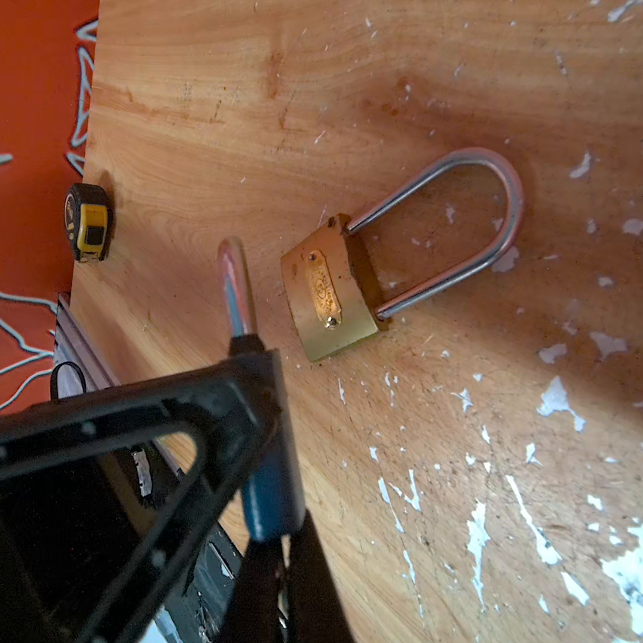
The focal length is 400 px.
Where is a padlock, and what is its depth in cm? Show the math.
Position in the image: (338, 306)
Opposite edges: (290, 309), (521, 185)
Size in the image = √((521 - 290)² + (309 - 185)²) = 262 px
Real size ≈ 11.2 cm
Depth = focal length · real size / size in the image = 400 · 11.2 / 262 = 17.1 cm
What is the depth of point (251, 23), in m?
0.25
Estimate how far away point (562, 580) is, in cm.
13.8
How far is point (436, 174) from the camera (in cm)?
16.0
